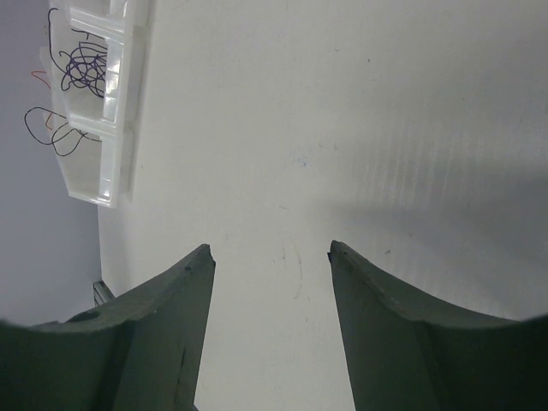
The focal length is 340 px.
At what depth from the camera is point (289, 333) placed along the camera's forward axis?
24.4 cm

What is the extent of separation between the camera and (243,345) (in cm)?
29.5

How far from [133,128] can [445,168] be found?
1.355ft

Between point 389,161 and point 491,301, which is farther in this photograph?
point 389,161

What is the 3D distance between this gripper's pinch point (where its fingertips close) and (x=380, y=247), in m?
0.07

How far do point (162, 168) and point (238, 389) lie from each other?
0.26m

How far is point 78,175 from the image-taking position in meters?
0.51

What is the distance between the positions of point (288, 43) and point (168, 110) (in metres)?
0.20

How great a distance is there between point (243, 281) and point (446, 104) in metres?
0.20

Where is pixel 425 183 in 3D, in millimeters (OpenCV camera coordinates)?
(71, -12, 156)

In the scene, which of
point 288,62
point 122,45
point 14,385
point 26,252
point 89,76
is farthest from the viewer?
point 26,252

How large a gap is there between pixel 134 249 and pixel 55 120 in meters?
0.24

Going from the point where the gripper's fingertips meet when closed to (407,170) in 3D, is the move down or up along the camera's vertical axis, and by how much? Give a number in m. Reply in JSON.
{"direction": "up", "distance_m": 0.037}

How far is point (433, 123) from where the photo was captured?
0.494 ft

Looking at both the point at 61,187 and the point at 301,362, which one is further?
the point at 61,187

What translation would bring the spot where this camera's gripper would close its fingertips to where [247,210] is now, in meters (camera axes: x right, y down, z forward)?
(-0.021, -0.018, 0.123)

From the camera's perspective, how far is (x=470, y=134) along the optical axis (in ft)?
0.46

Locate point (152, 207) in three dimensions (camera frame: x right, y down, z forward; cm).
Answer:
(-16.2, -0.3, 44.3)

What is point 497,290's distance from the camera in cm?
13.6

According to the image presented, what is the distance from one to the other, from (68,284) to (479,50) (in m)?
0.87

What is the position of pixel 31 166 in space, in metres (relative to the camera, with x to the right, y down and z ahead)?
(-0.495, -0.089, 0.672)

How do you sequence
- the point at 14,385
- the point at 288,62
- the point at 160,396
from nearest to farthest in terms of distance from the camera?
1. the point at 14,385
2. the point at 160,396
3. the point at 288,62

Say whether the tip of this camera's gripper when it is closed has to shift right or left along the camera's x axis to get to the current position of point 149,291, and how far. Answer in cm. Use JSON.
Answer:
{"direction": "left", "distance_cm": 3.3}

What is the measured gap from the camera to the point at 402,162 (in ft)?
0.54

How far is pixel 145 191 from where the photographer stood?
1.511 ft

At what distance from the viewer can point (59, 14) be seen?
452 millimetres

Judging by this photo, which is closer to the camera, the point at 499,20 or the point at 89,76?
the point at 499,20
